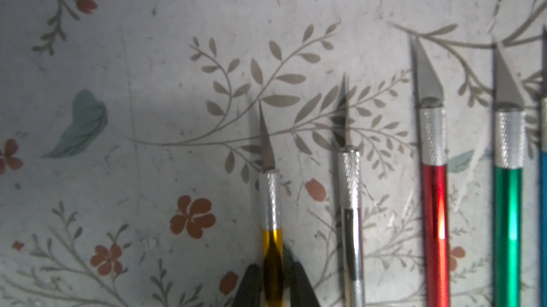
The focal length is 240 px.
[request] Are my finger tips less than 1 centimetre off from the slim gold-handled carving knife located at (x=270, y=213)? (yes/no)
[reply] no
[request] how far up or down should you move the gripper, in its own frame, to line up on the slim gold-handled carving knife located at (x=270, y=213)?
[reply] up: 0.9 inches
